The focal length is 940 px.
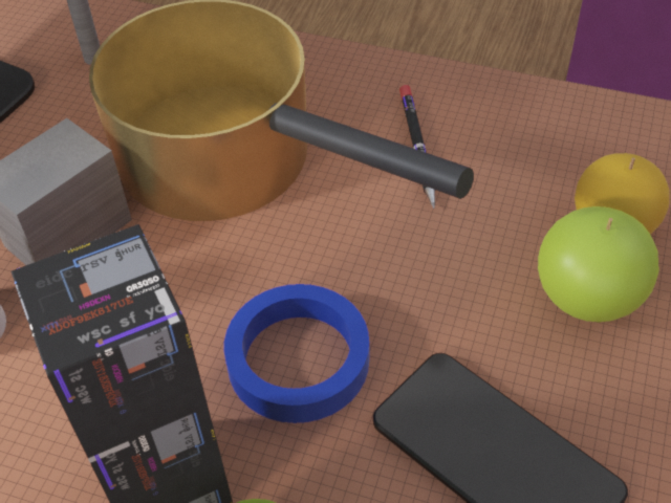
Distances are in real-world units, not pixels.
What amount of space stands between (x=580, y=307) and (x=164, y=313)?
12.78 inches

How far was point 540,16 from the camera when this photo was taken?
230.7 centimetres

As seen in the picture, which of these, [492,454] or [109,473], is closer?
[109,473]

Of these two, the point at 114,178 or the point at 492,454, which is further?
the point at 114,178

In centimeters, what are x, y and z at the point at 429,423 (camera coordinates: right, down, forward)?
(6.3, 11.6, 63.2)

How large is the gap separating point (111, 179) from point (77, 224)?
4.3cm

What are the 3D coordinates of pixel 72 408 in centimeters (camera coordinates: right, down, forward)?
(-12.7, 7.6, 45.6)

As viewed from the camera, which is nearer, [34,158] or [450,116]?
[34,158]

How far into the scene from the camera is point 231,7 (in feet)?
2.618

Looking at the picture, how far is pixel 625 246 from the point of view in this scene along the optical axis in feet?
2.099

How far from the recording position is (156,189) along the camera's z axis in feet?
2.446

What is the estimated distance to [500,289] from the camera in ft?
2.338

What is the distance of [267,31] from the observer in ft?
2.617

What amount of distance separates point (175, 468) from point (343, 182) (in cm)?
32.3

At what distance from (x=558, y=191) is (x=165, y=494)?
1.337 feet

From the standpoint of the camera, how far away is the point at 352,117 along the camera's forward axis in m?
0.839

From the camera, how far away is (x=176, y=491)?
0.560 meters
